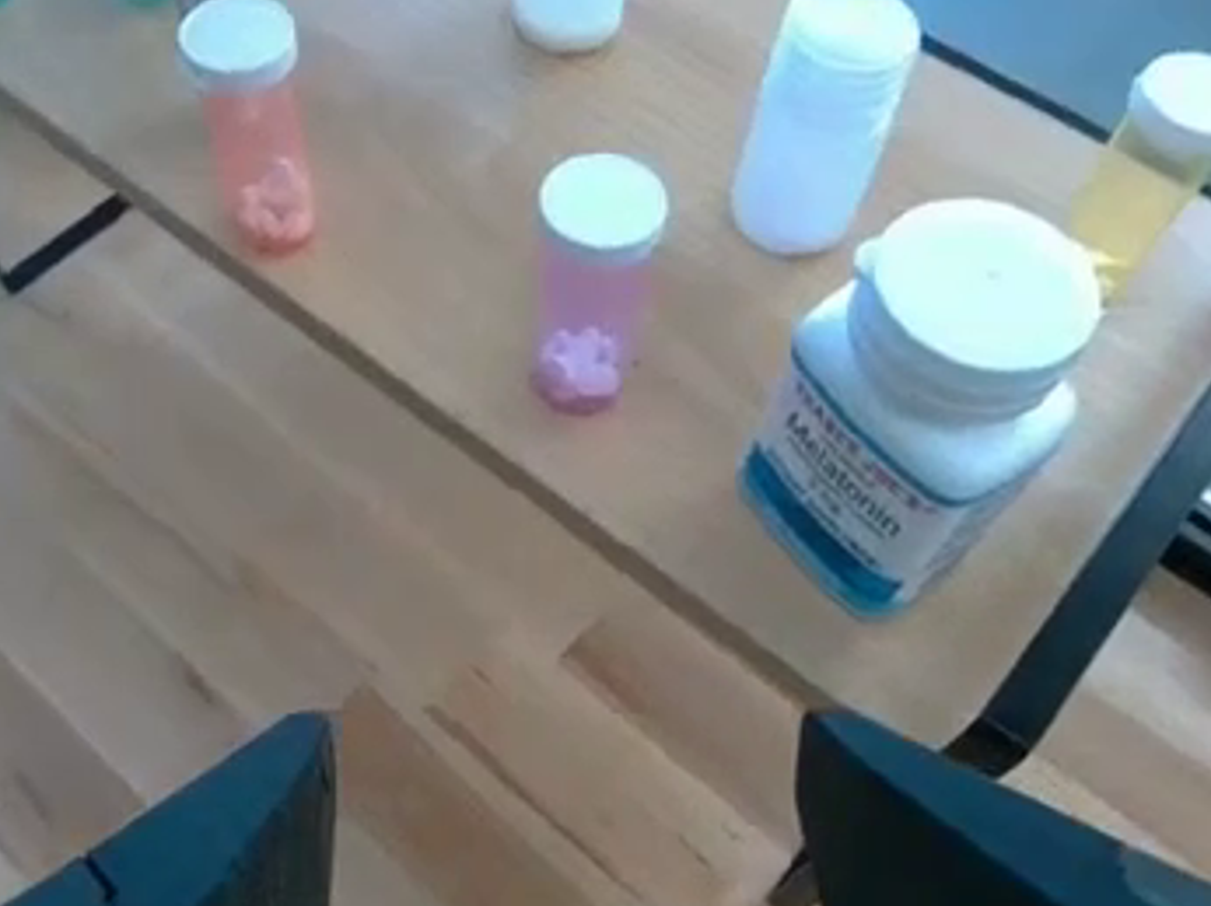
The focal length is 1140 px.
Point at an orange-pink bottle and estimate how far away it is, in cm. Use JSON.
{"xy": [243, 113], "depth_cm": 26.4}
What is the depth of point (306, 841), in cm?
9.0
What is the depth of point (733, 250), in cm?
30.6
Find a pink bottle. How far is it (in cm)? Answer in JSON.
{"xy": [593, 274], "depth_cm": 23.5}
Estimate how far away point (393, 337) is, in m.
0.291
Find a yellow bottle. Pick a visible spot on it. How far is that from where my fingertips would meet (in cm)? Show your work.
Where the fingertips would meet: pixel (587, 757), depth ≈ 10.9 cm
Yellow bottle: pixel (1174, 159), depth ≈ 25.5 cm
Forward = object depth − fingertip depth = 25.5 − 10.9 = 14.6 cm
Right of the fingertips ≈ 14.8 cm
Down from the fingertips ≈ -11.0 cm
Distance = √(forward² + right² + down²) = √(14.6² + 14.8² + (-11.0)²) = 23.5 cm
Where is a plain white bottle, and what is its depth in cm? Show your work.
Location: (824, 113)
Edges: (758, 97), (888, 140)
Size in pixels = √((888 − 758)² + (140 − 97)²) = 137 px
True size ≈ 3.3 cm
Distance from the camera = focal length × true size ÷ size in pixels = 1140 × 3.3 ÷ 137 = 27.5 cm
